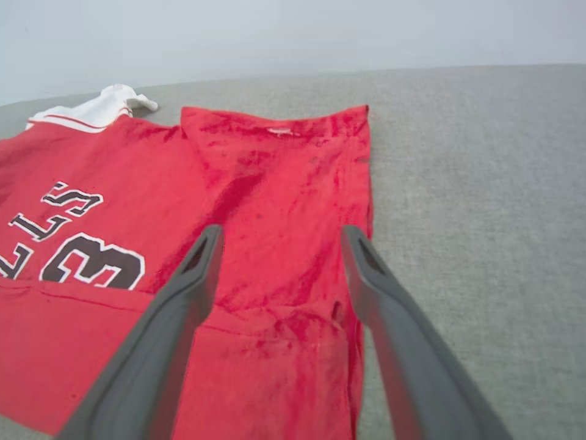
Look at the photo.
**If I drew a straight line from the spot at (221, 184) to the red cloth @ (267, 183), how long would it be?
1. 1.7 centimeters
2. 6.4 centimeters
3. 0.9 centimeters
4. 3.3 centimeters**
4.

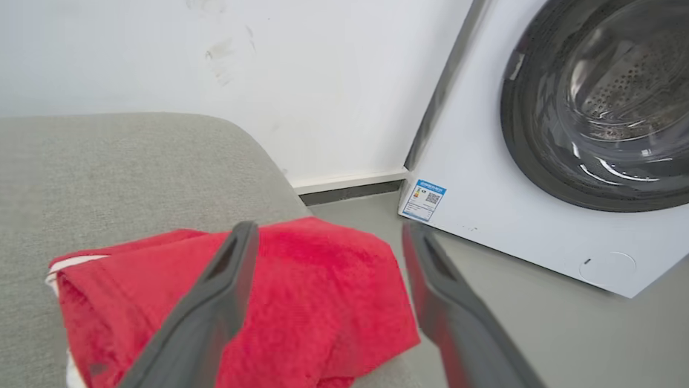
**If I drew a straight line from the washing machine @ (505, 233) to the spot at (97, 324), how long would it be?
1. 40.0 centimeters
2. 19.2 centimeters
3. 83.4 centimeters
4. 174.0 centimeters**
3.

